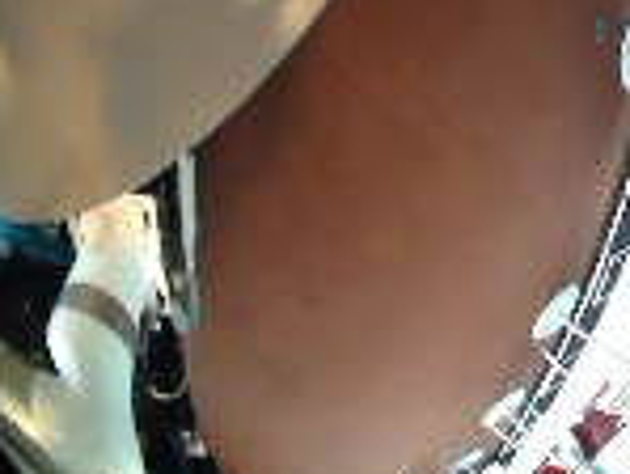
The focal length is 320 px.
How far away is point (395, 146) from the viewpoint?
3.845ft

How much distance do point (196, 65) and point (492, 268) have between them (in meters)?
1.846

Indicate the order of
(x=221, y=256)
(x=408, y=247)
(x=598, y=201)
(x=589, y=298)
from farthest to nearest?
1. (x=589, y=298)
2. (x=598, y=201)
3. (x=408, y=247)
4. (x=221, y=256)

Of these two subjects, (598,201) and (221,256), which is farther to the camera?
(598,201)

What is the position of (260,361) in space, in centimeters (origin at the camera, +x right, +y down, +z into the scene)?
(-28.9, 59.8, 164.5)

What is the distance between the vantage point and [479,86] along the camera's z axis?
1083 millimetres

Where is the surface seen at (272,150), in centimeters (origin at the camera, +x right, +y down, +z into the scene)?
(-15.1, -28.0, 111.2)

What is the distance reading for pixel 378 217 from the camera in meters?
1.339

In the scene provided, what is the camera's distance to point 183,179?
3.157 feet

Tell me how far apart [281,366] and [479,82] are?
5.347 feet

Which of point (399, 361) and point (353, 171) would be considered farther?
point (399, 361)

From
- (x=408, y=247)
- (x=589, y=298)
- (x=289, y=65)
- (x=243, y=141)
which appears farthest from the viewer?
(x=589, y=298)

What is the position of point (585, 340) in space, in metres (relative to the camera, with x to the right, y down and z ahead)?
(2.283, 1.235, 2.375)

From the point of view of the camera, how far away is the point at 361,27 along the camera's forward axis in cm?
90.6

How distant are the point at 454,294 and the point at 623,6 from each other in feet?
6.867

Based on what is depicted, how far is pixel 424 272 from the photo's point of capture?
5.173ft

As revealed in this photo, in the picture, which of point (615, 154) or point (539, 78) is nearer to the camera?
point (539, 78)

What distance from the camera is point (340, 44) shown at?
0.933 m

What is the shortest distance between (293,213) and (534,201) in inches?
51.47

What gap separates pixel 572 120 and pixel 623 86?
25.15 inches

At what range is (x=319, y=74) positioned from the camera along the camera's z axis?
3.230 feet

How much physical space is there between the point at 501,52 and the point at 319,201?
3.217 feet

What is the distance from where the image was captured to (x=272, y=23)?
26.1cm
